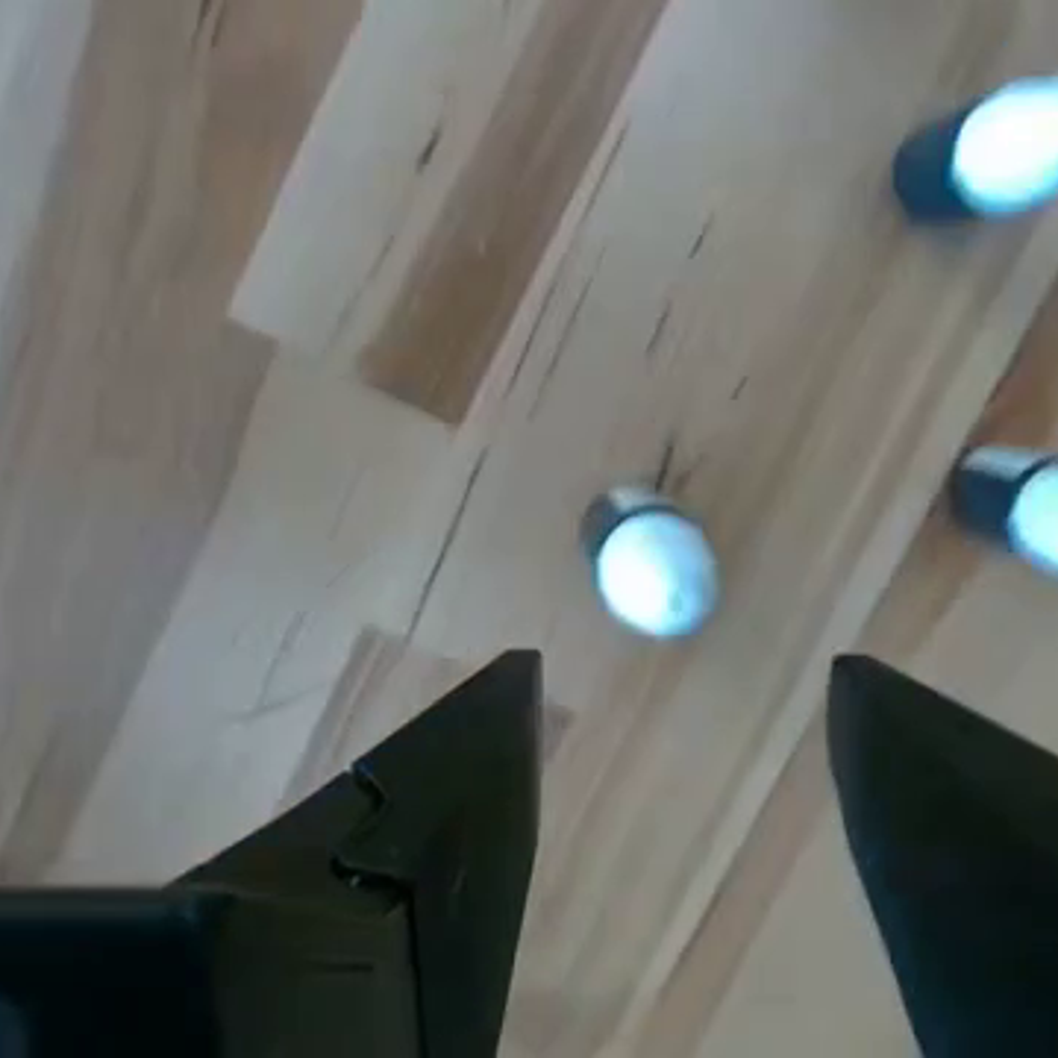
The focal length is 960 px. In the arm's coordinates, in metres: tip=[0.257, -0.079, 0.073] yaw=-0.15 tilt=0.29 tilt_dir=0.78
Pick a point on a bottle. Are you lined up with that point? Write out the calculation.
Bottle: pixel (645, 542)
Spot straight below the gripper: (638, 634)
Error right in the picture: about 0.001 m
Error up in the picture: about 0.013 m
Picture right, in the arm's axes = (cos(yaw), sin(yaw)) = (cos(-0.15), sin(-0.15)) = (0.989, -0.149)
Picture up, in the arm's axes = (-sin(yaw), cos(yaw)) = (0.149, 0.989)
Move = error right * picture right + error up * picture up = 0.001 * (0.989, -0.149) + 0.013 * (0.149, 0.989) = (0.003, 0.013) m
New position = tip + move = (0.257, -0.079) + (0.003, 0.013) = (0.260, -0.066) m
Length of the move = sqrt(0.003^2 + 0.013^2) = 0.013 m
Lined up (within 0.02 m)? 0.013 < 0.02, so yes
